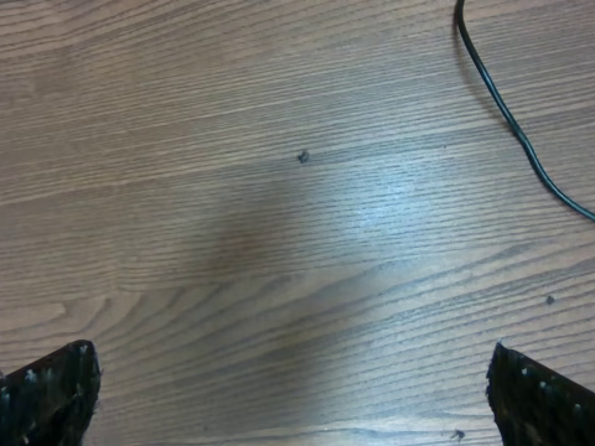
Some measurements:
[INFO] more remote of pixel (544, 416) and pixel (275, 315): pixel (275, 315)
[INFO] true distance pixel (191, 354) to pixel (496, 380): 271 mm
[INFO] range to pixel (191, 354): 320 mm
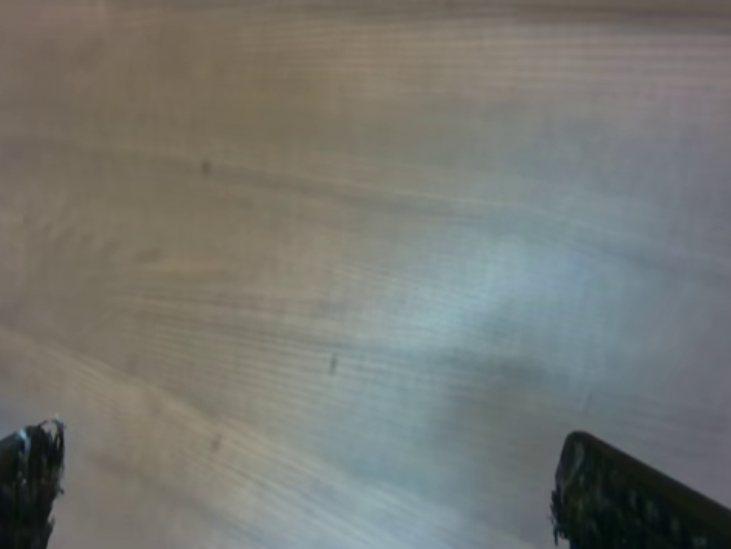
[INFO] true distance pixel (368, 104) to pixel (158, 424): 333 mm
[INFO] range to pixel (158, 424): 430 mm
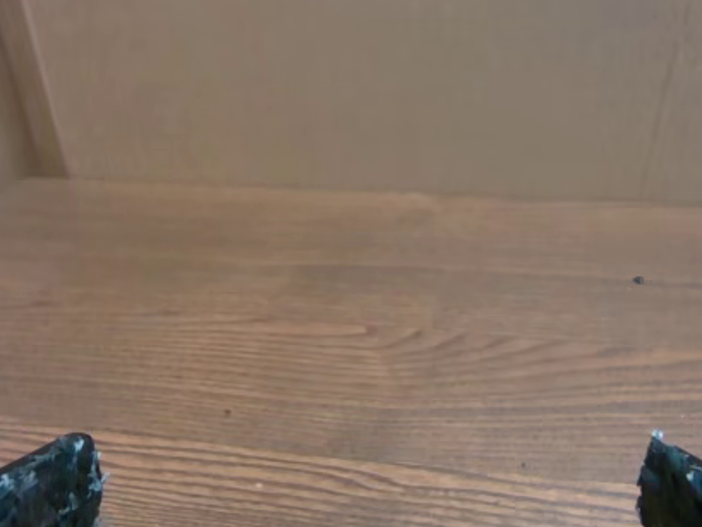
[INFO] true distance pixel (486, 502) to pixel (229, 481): 134 mm
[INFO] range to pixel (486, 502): 275 mm
